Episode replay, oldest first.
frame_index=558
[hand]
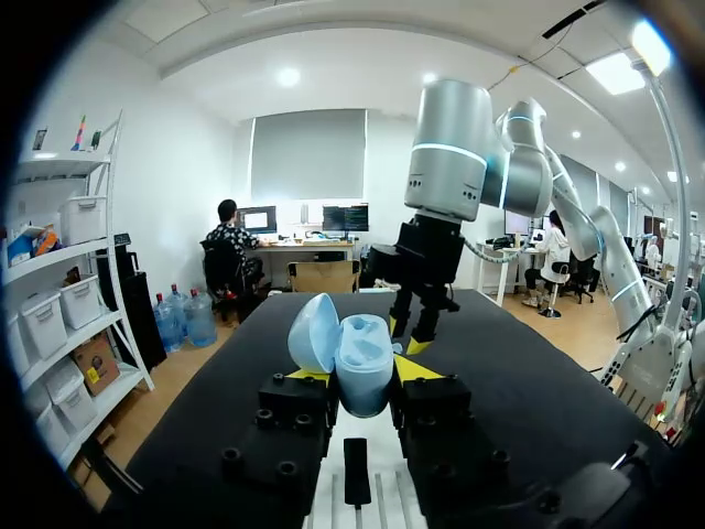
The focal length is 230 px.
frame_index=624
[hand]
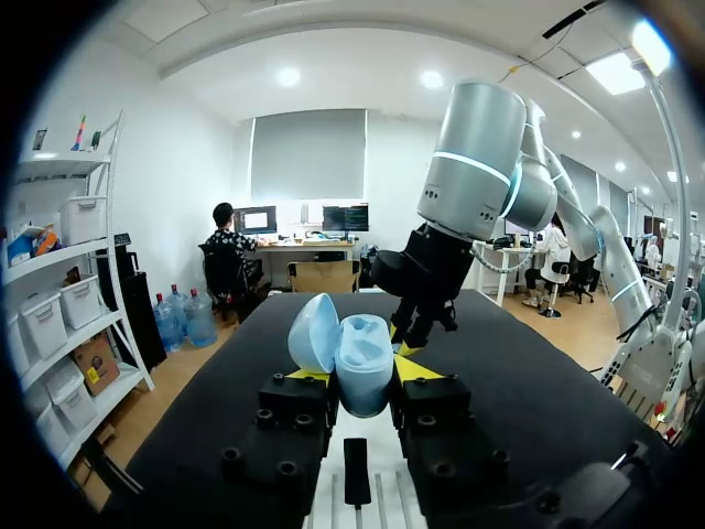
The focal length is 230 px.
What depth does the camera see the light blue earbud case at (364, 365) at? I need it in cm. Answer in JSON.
{"estimate_cm": 9.0}
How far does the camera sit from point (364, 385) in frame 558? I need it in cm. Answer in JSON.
{"estimate_cm": 9.0}
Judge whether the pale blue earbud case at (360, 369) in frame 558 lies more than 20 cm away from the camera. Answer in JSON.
{"estimate": false}
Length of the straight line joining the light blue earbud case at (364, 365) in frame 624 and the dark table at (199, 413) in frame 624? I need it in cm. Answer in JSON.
{"estimate_cm": 29.1}
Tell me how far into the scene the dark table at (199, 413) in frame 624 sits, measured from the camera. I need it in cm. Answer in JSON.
{"estimate_cm": 20.6}
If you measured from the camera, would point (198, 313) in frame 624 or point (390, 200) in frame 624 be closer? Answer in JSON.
{"estimate": "point (198, 313) in frame 624"}
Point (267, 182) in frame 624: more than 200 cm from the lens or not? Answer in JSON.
{"estimate": true}
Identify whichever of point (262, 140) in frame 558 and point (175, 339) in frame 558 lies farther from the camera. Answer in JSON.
{"estimate": "point (262, 140) in frame 558"}
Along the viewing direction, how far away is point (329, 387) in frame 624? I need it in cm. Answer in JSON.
{"estimate_cm": 8.5}
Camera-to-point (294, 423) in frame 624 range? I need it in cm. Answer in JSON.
{"estimate_cm": 6.4}
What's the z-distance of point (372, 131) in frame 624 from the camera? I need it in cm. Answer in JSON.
{"estimate_cm": 260.4}
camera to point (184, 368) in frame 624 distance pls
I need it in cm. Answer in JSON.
{"estimate_cm": 118.6}
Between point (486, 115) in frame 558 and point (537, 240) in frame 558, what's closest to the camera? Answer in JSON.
{"estimate": "point (486, 115) in frame 558"}
